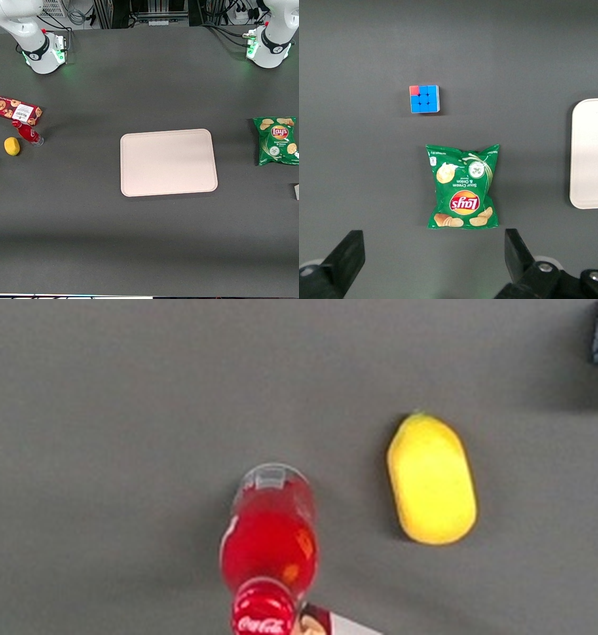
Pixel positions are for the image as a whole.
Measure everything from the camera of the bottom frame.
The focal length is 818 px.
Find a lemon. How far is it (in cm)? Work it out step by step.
Position in the image: (429, 481)
Opposite edges: (416, 411), (445, 543)
Apparent span = √((445 − 416)² + (543 − 411)²) = 135 px
Actual span ≈ 8.4 cm
Distance = focal length × actual span / apparent span = 818 × 8.4 / 135 = 50.9 cm
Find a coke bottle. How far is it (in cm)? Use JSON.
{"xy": [266, 549], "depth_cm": 40.1}
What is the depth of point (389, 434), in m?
0.53
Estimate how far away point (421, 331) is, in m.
0.52
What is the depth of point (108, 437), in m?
0.54
